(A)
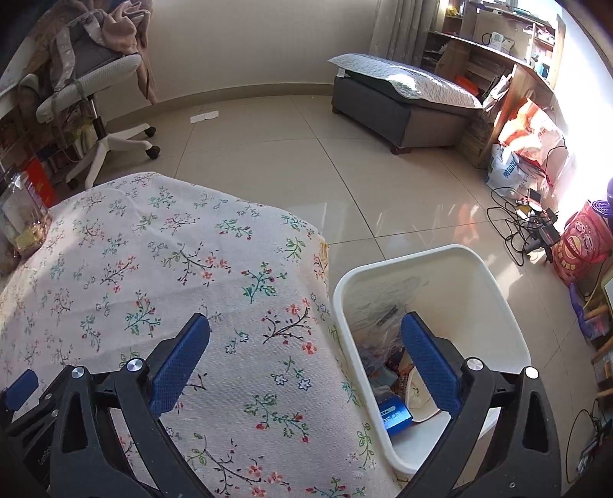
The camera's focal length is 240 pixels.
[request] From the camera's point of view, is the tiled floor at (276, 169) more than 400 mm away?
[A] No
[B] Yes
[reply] [B]
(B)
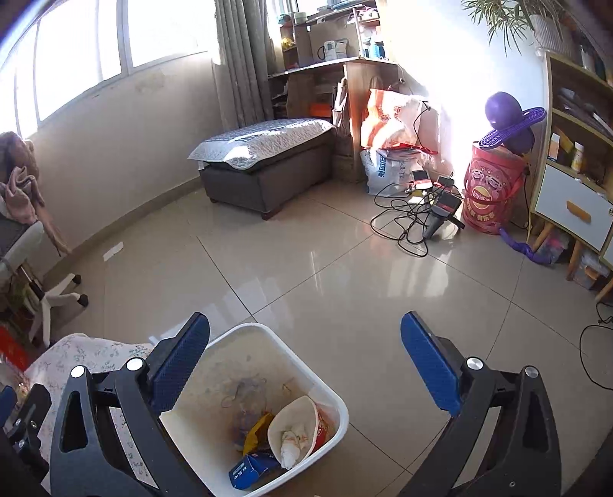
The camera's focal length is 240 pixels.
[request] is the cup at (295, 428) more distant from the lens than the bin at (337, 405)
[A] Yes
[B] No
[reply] [A]
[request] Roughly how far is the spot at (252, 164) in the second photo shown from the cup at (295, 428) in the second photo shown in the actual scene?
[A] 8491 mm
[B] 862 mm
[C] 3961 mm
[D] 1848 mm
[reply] [B]
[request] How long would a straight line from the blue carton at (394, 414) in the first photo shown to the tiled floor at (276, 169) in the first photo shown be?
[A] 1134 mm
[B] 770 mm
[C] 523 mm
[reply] [B]
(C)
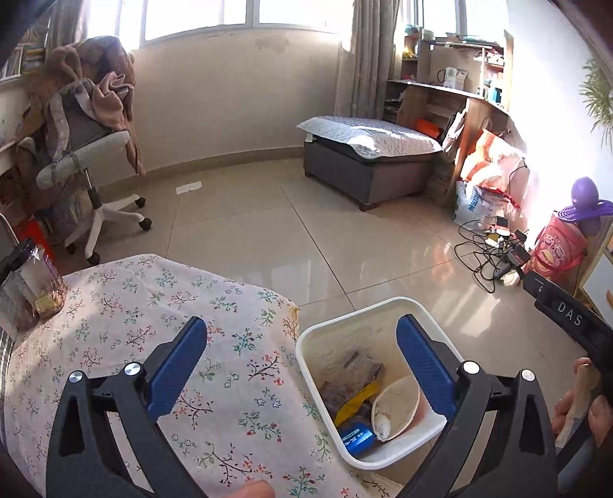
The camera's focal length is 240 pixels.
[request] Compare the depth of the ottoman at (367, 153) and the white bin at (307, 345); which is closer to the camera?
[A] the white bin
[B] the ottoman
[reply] [A]
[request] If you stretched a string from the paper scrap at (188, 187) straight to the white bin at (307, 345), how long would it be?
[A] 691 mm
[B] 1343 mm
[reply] [B]
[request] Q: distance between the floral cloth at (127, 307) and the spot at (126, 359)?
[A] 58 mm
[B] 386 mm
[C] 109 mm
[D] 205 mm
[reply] [C]
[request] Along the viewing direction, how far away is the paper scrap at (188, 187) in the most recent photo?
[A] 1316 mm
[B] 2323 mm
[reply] [A]
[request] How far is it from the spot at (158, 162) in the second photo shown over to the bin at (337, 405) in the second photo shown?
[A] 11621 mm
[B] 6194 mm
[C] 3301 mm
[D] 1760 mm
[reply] [D]
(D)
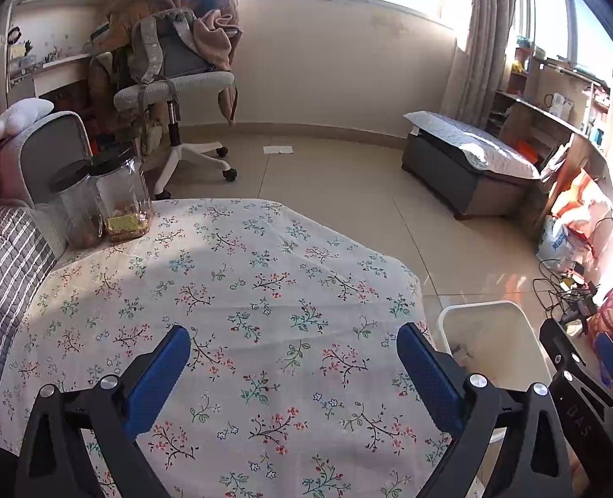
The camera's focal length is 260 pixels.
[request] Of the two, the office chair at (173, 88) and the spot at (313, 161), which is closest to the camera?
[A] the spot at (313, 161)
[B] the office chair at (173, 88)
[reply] [B]
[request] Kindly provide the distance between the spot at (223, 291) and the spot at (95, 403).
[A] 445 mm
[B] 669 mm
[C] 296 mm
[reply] [C]
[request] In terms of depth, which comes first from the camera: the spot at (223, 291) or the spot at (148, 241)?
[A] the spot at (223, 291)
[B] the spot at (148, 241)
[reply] [A]
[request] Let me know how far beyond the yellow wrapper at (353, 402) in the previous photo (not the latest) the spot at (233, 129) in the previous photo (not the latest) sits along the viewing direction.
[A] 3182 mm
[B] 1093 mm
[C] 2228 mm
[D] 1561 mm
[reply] [B]
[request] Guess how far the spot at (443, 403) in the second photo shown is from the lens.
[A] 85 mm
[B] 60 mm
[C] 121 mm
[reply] [B]
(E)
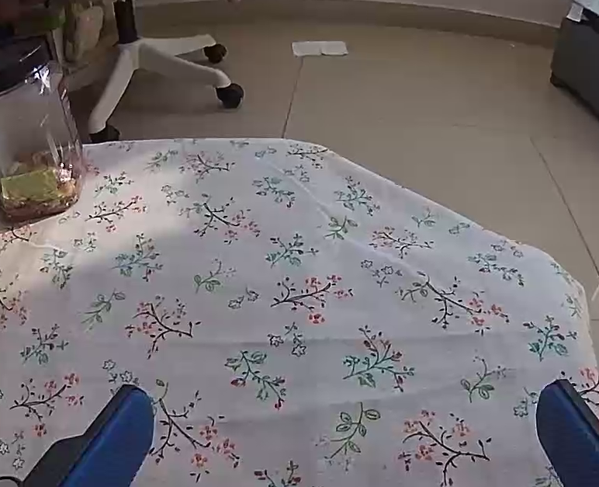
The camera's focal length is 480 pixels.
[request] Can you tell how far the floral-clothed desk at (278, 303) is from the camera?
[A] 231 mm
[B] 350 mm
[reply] [B]
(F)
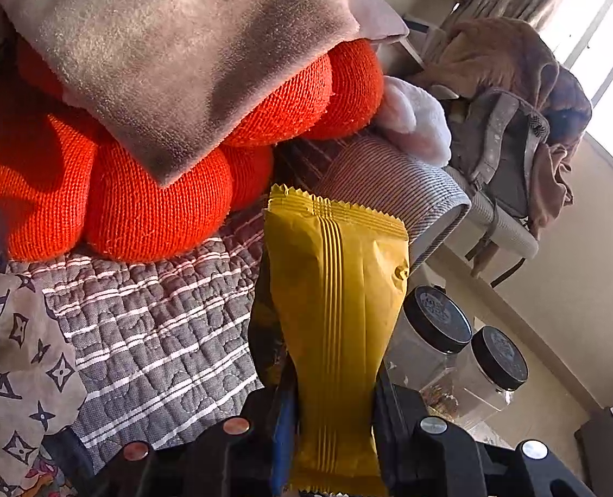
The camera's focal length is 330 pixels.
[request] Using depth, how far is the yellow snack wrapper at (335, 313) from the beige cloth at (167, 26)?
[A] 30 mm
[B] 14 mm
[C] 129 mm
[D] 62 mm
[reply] [C]
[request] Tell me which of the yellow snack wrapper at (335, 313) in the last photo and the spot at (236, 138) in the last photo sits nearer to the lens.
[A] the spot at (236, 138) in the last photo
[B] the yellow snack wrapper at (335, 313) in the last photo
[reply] [B]
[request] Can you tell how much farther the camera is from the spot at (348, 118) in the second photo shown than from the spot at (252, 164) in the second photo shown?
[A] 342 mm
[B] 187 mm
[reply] [B]
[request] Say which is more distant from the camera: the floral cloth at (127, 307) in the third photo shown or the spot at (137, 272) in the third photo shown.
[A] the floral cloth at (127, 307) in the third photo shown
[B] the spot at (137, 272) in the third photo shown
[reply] [B]
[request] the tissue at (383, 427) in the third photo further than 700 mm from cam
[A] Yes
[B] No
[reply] [B]
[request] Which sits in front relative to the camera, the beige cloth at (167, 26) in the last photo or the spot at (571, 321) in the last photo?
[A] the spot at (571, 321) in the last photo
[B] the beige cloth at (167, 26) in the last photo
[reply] [B]
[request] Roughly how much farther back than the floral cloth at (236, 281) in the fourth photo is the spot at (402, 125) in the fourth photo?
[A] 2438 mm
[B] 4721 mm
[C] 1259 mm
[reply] [C]
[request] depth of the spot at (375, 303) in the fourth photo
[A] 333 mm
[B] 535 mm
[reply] [A]
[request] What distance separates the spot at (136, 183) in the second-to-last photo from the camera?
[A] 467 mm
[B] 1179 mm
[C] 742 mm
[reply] [A]
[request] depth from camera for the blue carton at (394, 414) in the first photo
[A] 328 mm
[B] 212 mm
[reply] [B]
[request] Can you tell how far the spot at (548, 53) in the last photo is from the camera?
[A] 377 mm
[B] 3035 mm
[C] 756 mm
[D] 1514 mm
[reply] [C]
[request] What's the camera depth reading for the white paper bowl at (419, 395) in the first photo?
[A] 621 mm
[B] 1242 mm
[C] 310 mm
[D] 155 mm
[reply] [C]
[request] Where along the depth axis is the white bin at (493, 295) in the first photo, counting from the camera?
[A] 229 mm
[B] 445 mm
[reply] [A]
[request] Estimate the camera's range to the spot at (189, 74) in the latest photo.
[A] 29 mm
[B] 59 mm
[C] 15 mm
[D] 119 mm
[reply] [D]
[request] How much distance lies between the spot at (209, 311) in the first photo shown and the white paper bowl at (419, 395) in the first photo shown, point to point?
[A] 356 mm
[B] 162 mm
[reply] [A]
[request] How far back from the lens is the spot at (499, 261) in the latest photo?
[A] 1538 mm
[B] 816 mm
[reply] [A]
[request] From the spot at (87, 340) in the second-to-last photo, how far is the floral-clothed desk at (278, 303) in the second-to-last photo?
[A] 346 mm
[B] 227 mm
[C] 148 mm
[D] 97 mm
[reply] [C]
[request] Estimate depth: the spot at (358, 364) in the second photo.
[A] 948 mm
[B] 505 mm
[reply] [B]
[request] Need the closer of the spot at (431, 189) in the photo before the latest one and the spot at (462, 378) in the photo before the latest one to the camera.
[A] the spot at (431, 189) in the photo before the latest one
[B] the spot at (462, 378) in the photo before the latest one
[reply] [B]
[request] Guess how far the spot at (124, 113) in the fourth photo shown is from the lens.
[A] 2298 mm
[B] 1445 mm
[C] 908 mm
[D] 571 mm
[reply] [C]
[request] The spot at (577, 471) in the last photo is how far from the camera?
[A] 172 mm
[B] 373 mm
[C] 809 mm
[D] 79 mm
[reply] [C]
